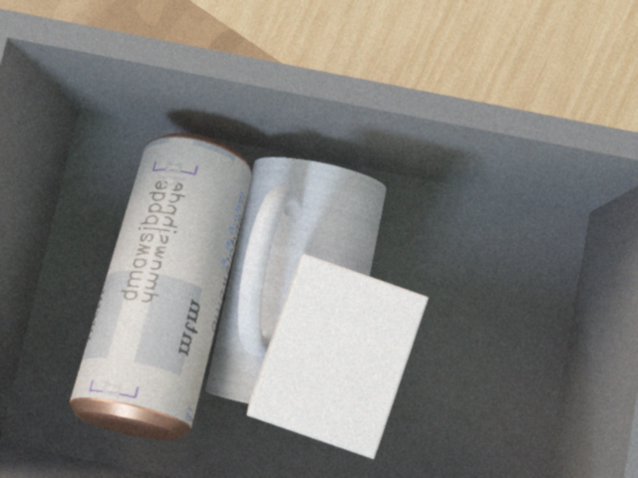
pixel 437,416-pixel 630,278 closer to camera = Pixel 630,278.
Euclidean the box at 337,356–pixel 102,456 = 0.19 metres.
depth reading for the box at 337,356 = 0.35 metres.
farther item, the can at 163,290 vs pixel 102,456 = Pixel 102,456.
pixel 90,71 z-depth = 0.42 metres.
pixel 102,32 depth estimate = 0.39 metres.
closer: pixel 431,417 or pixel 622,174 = Pixel 622,174.
